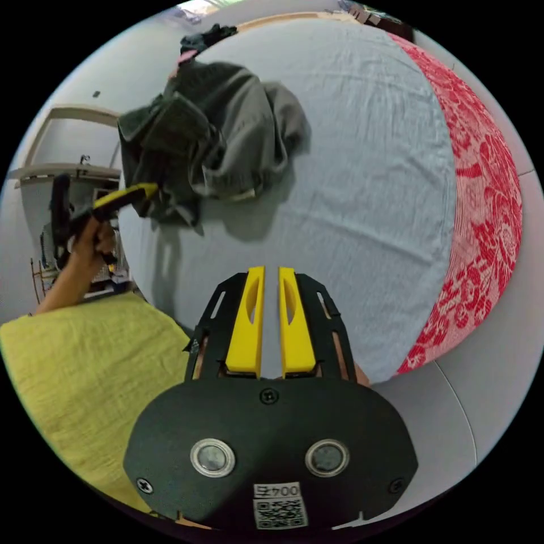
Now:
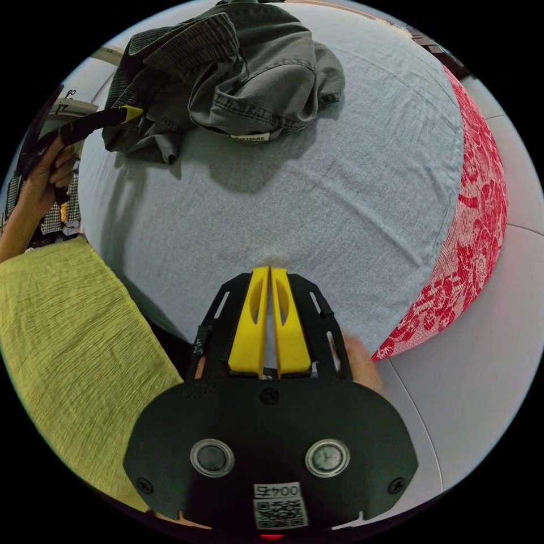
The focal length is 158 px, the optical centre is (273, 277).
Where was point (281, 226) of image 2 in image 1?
[286, 261]
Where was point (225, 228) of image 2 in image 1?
[244, 270]
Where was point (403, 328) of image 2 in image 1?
[431, 332]
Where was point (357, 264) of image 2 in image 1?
[360, 279]
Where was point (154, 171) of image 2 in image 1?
[184, 233]
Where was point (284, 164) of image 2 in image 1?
[277, 209]
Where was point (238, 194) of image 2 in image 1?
[248, 242]
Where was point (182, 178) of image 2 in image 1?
[205, 235]
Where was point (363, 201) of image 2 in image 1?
[351, 219]
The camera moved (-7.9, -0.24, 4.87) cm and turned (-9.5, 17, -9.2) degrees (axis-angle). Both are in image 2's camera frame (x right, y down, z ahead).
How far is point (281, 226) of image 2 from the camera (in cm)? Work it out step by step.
In image 1: (286, 261)
Lens distortion: small
Without the rotation = (286, 261) rotated by (9.5, -17, 9.2) degrees = (243, 232)
Disparity in x = 243 - 281 = -38 px
Pixels from centre = 243 - 273 = -30 px
Depth = (focal length * move right - pixels from centre * move ahead) / disparity = (158 * (-7.9) - (-30) * 4.87) / (-38) = (-1248.2 - (-146.1)) / (-38) = -1102.1 / (-38) = 29.0 cm
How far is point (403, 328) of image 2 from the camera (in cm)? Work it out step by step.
In image 1: (431, 332)
Lens distortion: too large to triangulate
Depth ≈ 32.5 cm
